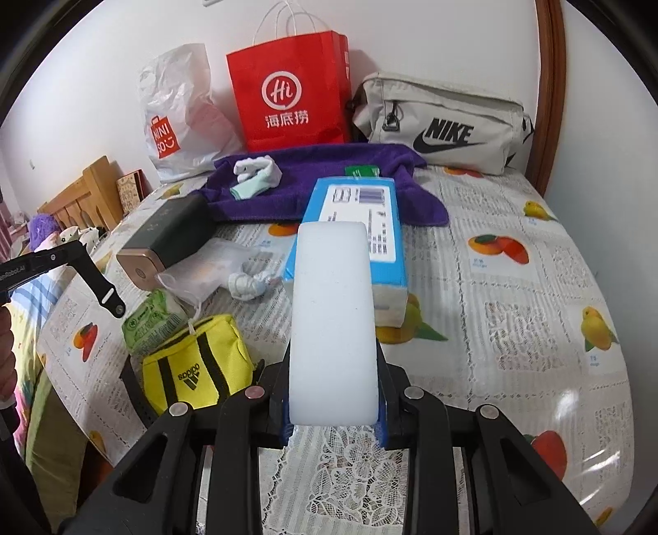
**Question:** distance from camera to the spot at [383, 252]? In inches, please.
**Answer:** approximately 7.2 in

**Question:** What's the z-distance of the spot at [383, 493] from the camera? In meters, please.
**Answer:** approximately 0.117 m

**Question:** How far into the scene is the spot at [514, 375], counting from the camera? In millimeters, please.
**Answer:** approximately 156 mm

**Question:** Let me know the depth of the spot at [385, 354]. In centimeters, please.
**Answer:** approximately 18.6 cm

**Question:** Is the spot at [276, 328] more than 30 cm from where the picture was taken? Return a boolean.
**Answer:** false

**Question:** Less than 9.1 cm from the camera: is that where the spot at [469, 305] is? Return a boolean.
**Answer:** false

